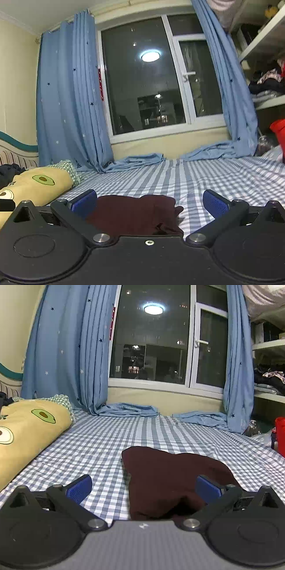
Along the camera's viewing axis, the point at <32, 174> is 0.83 metres out.
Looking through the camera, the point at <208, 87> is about 1.54 metres away.
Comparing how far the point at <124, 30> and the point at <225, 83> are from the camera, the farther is the point at <124, 30>.
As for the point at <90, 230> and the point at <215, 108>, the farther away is the point at <215, 108>.
